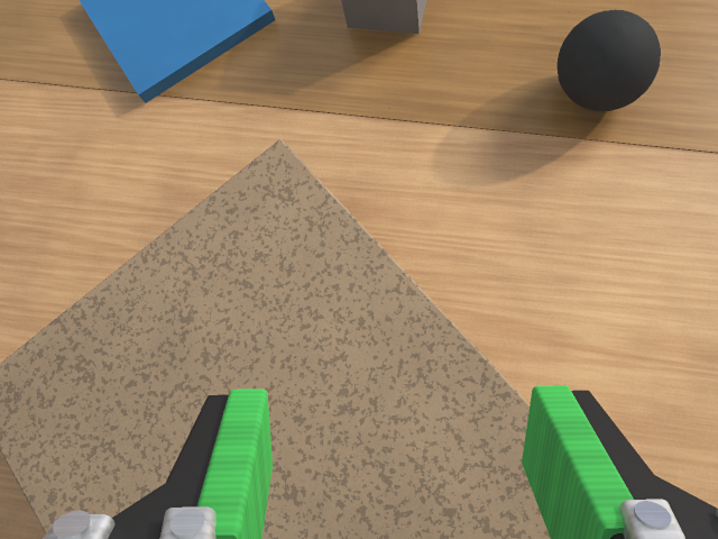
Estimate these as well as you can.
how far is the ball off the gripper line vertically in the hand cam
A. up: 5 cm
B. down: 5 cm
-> A.
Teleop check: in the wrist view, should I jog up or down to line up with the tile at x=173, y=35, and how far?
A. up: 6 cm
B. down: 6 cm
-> A.
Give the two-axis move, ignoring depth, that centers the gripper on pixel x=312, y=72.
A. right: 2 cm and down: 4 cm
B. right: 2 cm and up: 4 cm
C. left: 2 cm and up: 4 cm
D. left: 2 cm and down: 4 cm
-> C.
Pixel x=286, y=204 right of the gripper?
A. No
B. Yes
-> A.
